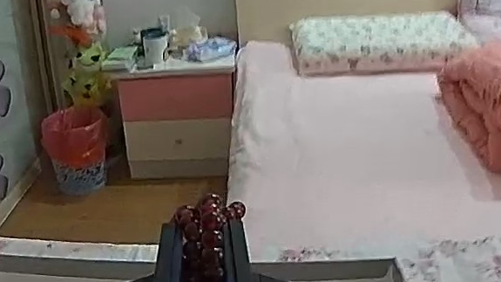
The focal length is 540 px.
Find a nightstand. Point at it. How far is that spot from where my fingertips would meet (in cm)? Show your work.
Where the fingertips would meet: pixel (206, 251), depth ≈ 12.9 cm
Nightstand: pixel (176, 106), depth ≈ 201.5 cm
Forward = object depth - fingertip depth = 201.5 - 12.9 = 188.6 cm
Right of the fingertips ≈ -9.8 cm
Down from the fingertips ≈ -2.5 cm
Total distance = √(forward² + right² + down²) = √(188.6² + (-9.8)² + (-2.5)²) = 188.9 cm
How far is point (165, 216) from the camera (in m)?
1.854
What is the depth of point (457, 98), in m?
1.360
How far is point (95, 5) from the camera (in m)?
2.120
